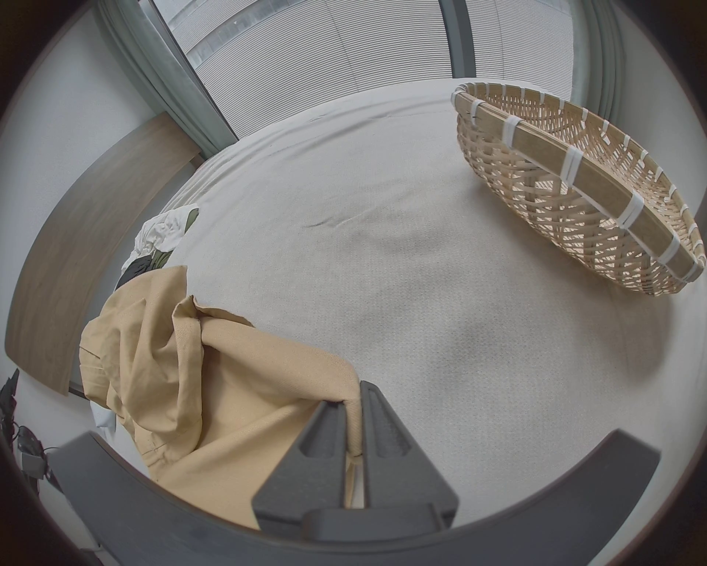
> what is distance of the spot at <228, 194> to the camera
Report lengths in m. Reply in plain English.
The camera sees the spot at <228, 194> at a depth of 0.352 meters.
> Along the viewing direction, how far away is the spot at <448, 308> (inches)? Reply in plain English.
The camera sees the spot at <448, 308> at a depth of 4.3 inches.
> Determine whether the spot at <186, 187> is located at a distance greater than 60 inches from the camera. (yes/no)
no
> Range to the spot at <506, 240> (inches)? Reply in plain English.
The estimated depth of the spot at <506, 240> from the camera is 4.6 inches.
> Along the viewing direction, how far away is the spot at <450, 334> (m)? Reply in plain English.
The distance between the lens and the spot at <450, 334> is 0.102 meters.
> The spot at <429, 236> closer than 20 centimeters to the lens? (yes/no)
yes
